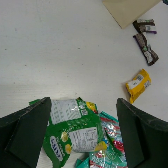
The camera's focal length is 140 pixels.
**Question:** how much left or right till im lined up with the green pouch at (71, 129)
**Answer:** left 2.5 centimetres

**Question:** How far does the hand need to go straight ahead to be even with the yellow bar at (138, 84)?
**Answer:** 18.6 centimetres

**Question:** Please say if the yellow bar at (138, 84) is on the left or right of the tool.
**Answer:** right

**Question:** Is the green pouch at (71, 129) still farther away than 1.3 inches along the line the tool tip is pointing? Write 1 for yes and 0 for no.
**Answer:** 0

